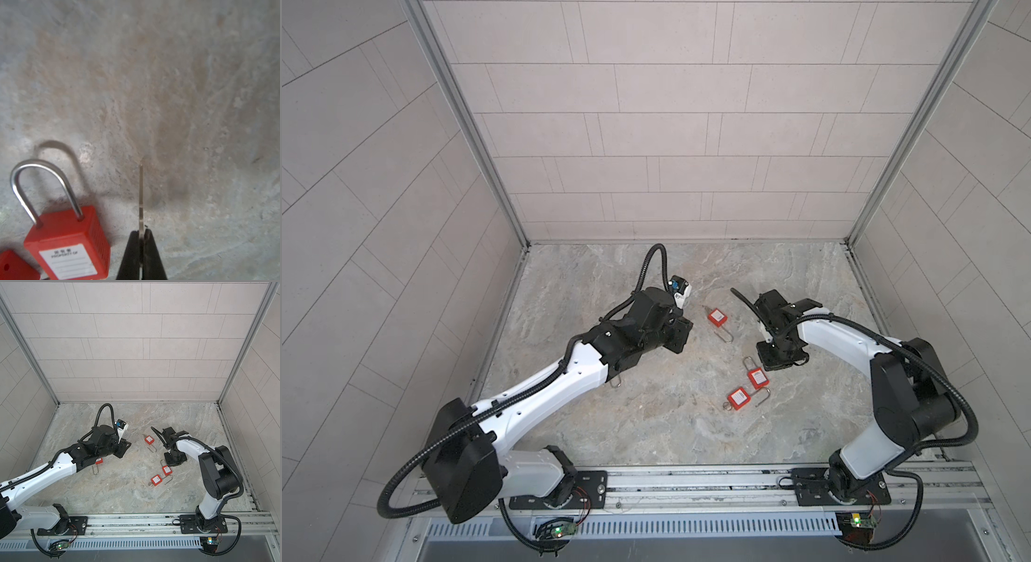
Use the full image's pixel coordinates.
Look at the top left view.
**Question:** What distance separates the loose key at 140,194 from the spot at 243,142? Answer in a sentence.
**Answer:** They're about 6.7 centimetres apart.

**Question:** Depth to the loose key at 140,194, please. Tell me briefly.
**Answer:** Close to 9.9 centimetres.

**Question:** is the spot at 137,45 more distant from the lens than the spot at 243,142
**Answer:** no

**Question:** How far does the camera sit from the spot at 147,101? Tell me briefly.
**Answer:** Close to 8.0 centimetres.

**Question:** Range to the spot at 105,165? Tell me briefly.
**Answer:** Roughly 9.2 centimetres from the viewpoint.

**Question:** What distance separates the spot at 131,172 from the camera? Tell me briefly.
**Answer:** 9.5 centimetres from the camera.

